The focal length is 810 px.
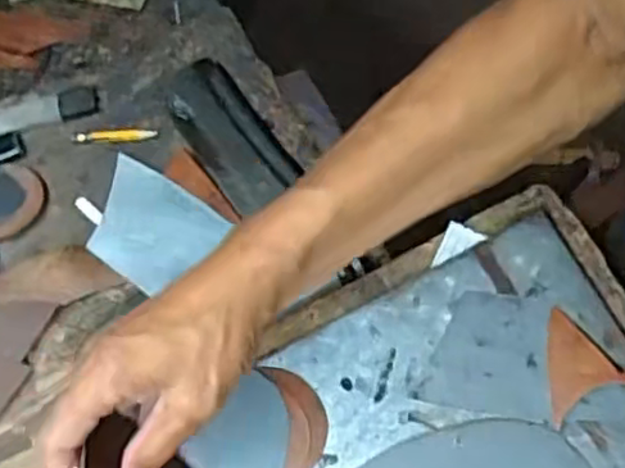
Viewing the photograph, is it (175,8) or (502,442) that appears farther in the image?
(175,8)

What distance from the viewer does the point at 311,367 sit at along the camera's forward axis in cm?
50.4

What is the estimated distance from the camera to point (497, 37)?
1.278 ft

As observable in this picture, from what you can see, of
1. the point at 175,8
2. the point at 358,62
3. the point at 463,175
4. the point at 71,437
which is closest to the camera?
the point at 71,437

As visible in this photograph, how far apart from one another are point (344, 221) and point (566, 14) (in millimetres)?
143

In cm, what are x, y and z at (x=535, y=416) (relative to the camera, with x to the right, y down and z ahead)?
(13.3, 10.8, 48.0)

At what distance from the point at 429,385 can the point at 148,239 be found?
0.213 meters

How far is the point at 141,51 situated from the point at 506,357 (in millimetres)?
368

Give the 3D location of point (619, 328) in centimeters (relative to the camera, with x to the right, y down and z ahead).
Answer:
(18.9, 5.9, 49.7)

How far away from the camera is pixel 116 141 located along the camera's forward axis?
0.603 m

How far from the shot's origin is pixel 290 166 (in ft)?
1.904

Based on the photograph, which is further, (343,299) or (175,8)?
(175,8)

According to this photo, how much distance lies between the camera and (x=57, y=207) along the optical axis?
58.8cm

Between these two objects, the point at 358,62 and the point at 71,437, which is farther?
the point at 358,62

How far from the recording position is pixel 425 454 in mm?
481

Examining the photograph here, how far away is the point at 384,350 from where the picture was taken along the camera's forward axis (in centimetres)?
50.1

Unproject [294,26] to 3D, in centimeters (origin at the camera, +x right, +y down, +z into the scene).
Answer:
(-4.3, -49.8, 193.5)

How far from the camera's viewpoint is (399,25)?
185.6 cm

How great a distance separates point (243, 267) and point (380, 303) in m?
0.141

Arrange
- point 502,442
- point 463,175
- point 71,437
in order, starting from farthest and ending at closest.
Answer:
point 502,442 > point 463,175 > point 71,437

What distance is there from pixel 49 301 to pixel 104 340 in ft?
0.625

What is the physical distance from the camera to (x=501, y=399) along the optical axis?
48.5 centimetres

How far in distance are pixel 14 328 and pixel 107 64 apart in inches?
8.78
